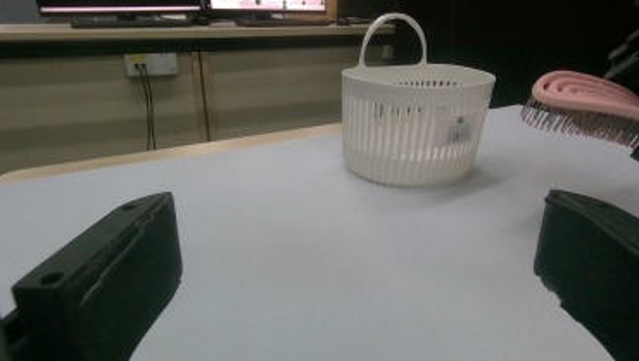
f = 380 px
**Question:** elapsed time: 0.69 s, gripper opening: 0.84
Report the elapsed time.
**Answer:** The elapsed time is 0.69 s.

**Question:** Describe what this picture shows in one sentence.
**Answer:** Two dark gripper fingers are open over a pale tabletop with a white plastic basket and a pink hairbrush, with monitors on a desk in the background.

**Question:** Report the depth value at the basket seen at (417, 121). I need it in feet. Answer in a sentence.
**Answer:** The scene depth at the basket seen at (417, 121) is 1 ft.

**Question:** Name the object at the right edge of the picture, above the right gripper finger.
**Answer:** A pink hairbrush

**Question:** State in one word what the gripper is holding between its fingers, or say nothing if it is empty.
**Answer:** Nothing

